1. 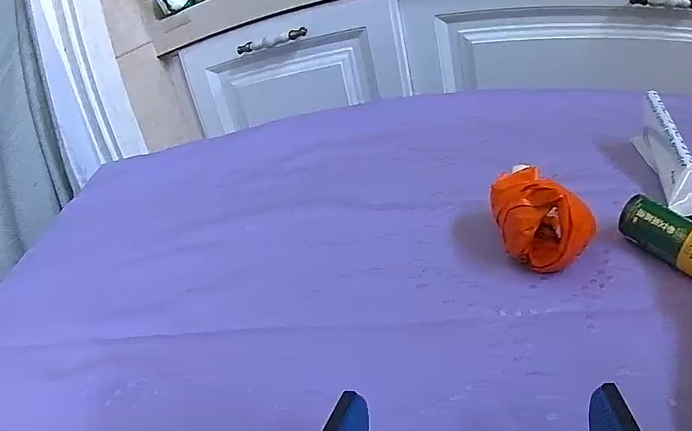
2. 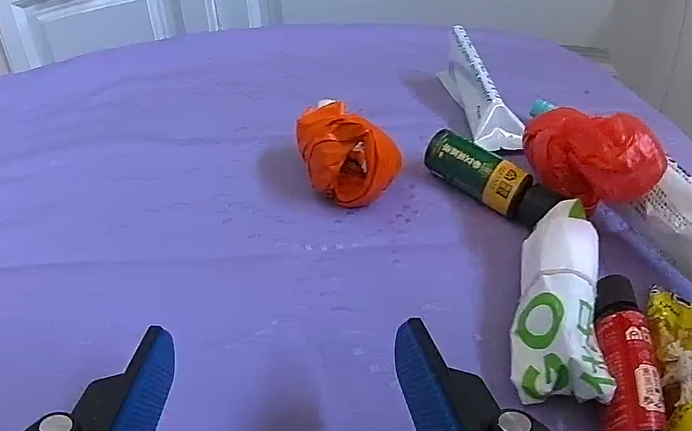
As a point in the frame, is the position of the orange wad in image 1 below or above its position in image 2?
below

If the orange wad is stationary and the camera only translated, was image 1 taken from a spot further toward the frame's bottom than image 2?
no

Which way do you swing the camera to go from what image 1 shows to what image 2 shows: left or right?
right

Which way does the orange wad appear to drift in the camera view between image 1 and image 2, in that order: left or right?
left

